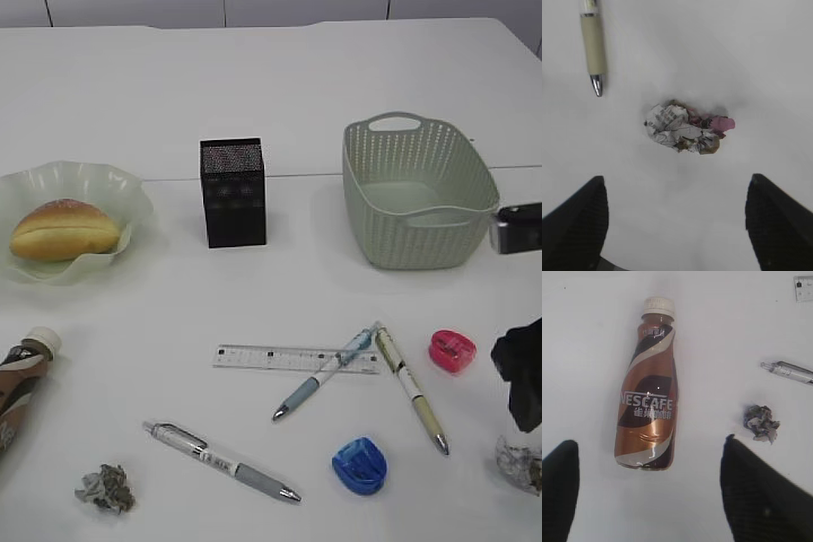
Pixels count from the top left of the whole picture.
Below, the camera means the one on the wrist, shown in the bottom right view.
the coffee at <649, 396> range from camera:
28.1 centimetres
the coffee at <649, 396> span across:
5.2 centimetres
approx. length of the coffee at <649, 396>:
16.2 centimetres
